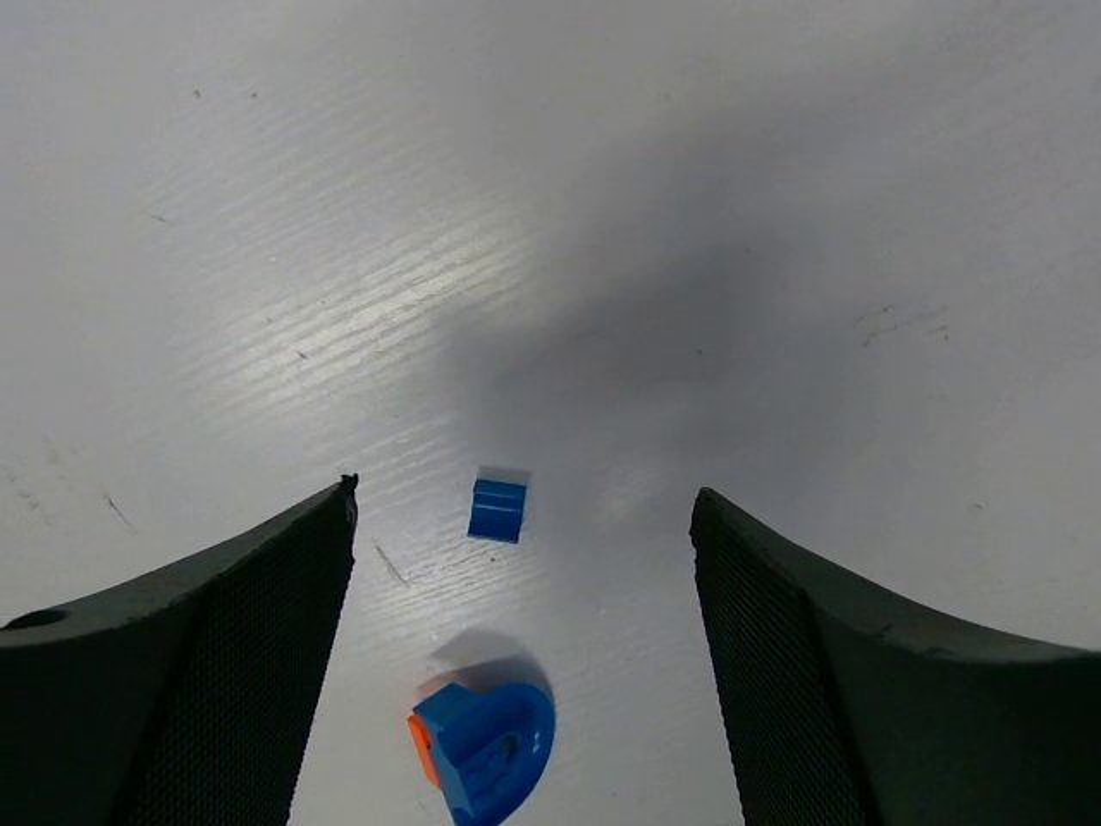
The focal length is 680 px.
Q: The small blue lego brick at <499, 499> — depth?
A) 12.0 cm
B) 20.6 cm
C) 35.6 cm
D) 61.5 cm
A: B
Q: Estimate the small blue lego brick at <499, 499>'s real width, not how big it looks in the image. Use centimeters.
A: 1.5 cm
